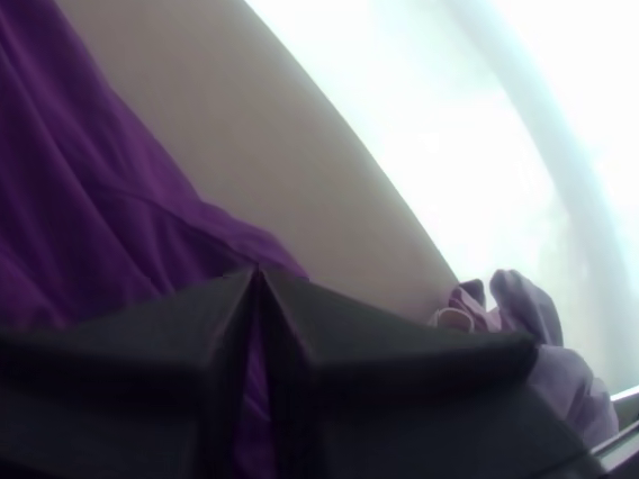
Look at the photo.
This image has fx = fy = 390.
The depth of pixel x=527, y=96 is 40 cm.
In this photo, of pixel x=201, y=75 and pixel x=331, y=82, the more distant one is pixel x=331, y=82.
Of pixel x=276, y=178 and pixel x=573, y=229, the one sitting further away is pixel x=573, y=229.
Measured from the camera, pixel x=141, y=107 is 21 cm away.
The 3D distance between pixel x=573, y=229 and pixel x=258, y=73 comes to 46 cm.
In this image, the depth of pixel x=258, y=73 is roughly 30 cm.
